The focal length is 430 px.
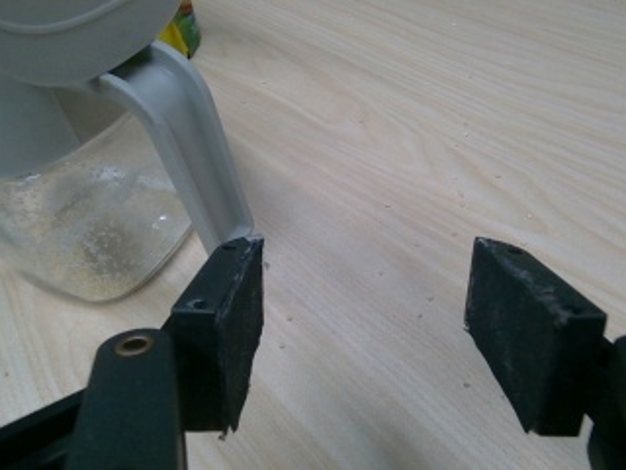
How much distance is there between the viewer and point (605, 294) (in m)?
0.16

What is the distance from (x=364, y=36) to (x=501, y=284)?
279mm

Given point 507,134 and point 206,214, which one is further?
point 507,134

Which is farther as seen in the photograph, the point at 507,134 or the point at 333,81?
the point at 333,81

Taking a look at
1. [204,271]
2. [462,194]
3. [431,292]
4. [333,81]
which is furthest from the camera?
[333,81]

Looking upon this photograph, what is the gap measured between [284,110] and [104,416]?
225mm

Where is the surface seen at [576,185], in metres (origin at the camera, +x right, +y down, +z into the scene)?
(0.128, -0.024, 0.202)

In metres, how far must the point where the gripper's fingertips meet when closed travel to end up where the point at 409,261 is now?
0.07

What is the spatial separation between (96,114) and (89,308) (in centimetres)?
8.4

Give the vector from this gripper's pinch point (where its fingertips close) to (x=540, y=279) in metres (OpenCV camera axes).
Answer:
(0.030, 0.002, -0.035)

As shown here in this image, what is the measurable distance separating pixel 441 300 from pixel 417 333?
0.059 feet

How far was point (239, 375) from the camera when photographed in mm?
81

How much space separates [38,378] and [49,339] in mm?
15

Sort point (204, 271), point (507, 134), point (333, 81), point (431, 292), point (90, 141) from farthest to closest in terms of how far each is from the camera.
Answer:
point (333, 81)
point (507, 134)
point (431, 292)
point (90, 141)
point (204, 271)

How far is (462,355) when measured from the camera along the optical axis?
0.493 ft

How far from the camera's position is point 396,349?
0.15 m

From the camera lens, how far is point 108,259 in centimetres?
16.0

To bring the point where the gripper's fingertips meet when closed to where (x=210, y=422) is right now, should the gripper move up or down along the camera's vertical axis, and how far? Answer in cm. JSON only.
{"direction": "down", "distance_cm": 2.6}

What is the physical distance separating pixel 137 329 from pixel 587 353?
0.07 metres

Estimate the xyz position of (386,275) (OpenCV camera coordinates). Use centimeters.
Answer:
(3.0, 1.6, 17.5)

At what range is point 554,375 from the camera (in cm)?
6.8

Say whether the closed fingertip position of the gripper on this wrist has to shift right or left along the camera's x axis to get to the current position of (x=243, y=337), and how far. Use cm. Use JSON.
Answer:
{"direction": "left", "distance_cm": 2.5}

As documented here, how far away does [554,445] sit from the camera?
128 millimetres

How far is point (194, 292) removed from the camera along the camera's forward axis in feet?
0.25

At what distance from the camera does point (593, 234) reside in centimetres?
18.2

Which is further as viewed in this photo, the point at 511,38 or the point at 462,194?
the point at 511,38

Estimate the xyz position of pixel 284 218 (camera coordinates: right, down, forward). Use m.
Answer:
(-0.013, -0.008, 0.199)
